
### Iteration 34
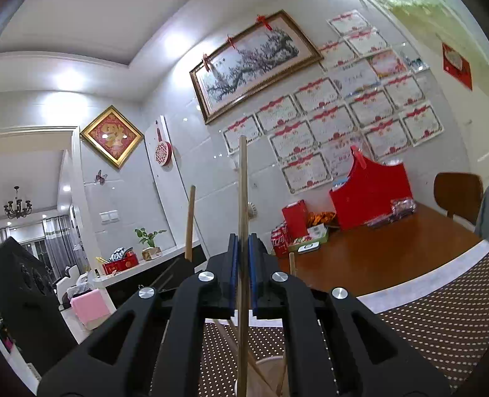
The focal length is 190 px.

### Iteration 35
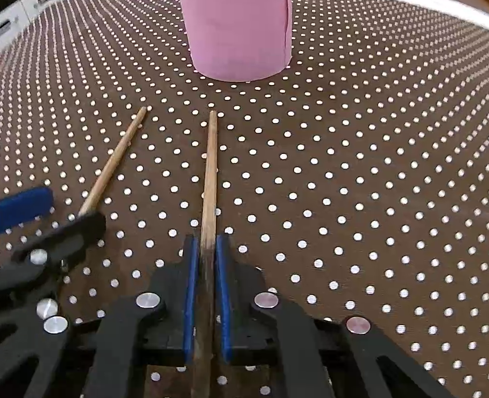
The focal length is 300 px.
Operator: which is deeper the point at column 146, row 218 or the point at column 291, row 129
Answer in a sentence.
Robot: The point at column 291, row 129 is further away.
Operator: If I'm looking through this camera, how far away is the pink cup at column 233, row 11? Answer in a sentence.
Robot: Its depth is about 16 cm.
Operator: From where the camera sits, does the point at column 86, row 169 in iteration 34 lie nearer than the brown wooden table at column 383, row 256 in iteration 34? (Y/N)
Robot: N.
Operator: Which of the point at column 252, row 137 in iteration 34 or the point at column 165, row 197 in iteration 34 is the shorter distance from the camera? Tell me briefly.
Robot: Should be the point at column 252, row 137 in iteration 34.
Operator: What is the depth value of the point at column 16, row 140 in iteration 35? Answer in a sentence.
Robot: The point at column 16, row 140 in iteration 35 sits about 18 cm away.
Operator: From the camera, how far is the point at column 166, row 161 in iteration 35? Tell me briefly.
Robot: Maybe 16 cm.
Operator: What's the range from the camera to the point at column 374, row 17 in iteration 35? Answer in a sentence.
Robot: The depth is 26 cm.
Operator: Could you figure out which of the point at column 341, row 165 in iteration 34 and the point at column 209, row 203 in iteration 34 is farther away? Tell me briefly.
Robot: The point at column 209, row 203 in iteration 34.
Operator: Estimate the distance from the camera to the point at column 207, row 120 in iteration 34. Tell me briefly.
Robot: Close to 134 cm.
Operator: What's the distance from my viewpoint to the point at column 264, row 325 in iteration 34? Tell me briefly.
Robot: Looks like 38 cm.
